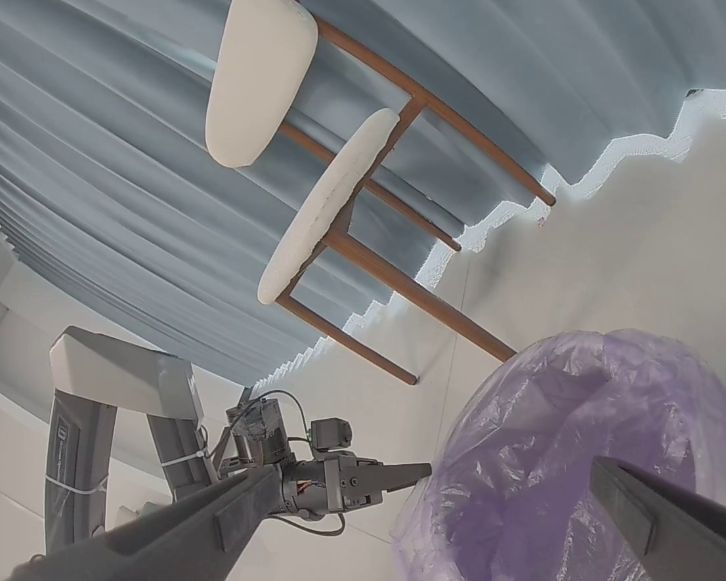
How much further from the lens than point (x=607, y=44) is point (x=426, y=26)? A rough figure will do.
Relative to the camera, point (x=426, y=26) is deeper than point (x=607, y=44) by 12 centimeters.
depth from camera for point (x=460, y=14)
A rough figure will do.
The scene depth at point (x=460, y=14) is 48 centimeters.
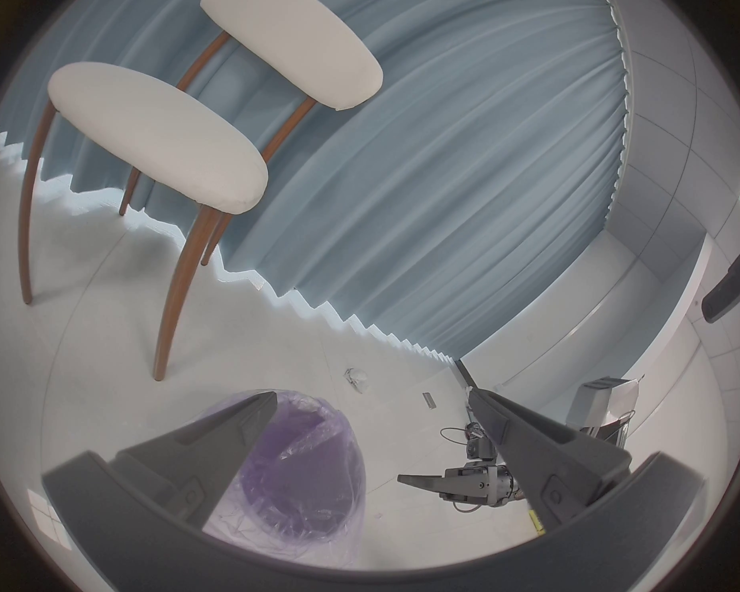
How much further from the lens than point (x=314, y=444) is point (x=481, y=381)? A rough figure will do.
Relative to the camera, point (x=481, y=381) is deeper than point (x=314, y=444) by 207 centimeters.
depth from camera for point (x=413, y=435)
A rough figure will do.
The scene depth at point (x=413, y=435) is 87 centimeters.
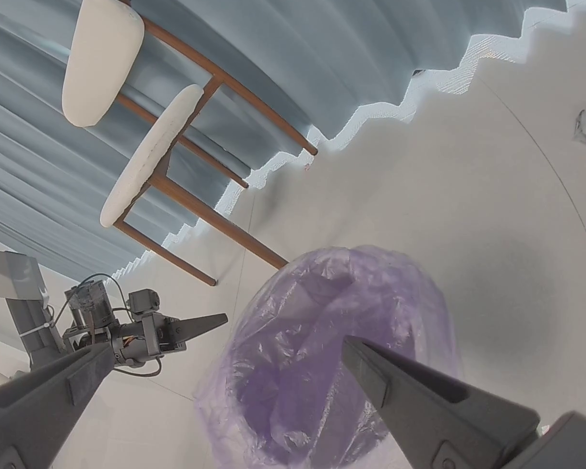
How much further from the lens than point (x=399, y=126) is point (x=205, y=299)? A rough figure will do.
Relative to the camera, point (x=205, y=299) is deeper than point (x=399, y=126) by 22 centimeters.
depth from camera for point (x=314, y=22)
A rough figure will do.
The scene depth at point (x=314, y=22) is 48 centimeters.
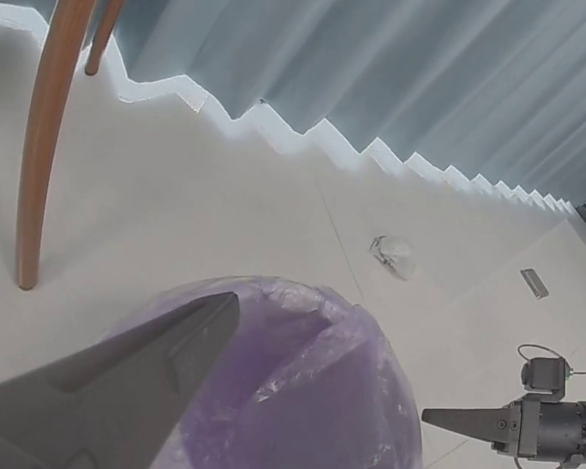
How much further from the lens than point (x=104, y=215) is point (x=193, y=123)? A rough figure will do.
Relative to the camera, point (x=193, y=123) is deeper than point (x=104, y=215) by 21 centimeters.
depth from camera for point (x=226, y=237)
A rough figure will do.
The scene depth at point (x=226, y=237) is 70 centimeters.
